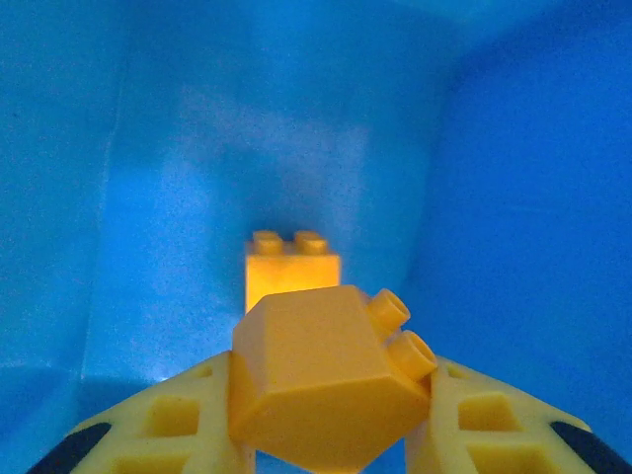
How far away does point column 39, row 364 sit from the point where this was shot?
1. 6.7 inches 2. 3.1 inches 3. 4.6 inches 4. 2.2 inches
3.
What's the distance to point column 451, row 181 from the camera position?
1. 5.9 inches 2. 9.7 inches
1.
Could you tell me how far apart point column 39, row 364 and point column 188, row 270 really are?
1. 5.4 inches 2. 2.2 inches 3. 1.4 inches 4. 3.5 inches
2.
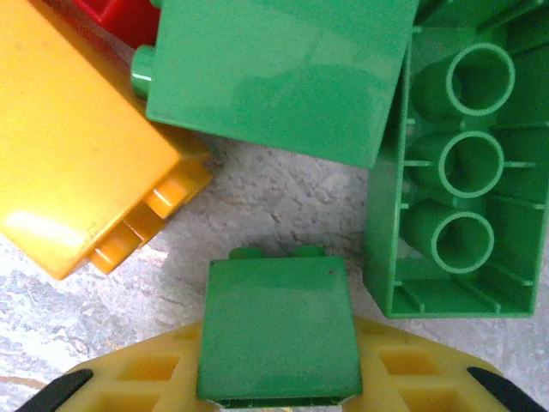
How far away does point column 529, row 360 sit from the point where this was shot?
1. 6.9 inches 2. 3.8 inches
2.
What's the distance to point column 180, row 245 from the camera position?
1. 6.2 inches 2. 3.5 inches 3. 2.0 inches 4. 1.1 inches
2.
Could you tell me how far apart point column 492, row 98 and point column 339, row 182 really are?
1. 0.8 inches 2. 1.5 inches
2.
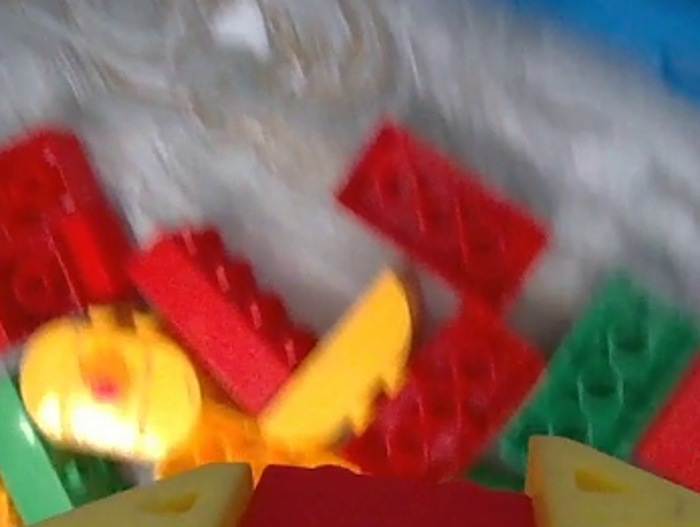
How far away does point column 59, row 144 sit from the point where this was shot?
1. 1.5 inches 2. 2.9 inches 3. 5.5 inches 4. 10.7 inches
4.
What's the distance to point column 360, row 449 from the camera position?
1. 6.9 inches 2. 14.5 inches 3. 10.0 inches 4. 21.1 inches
3.
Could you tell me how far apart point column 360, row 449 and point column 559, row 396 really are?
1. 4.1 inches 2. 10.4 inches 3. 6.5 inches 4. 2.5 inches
4.
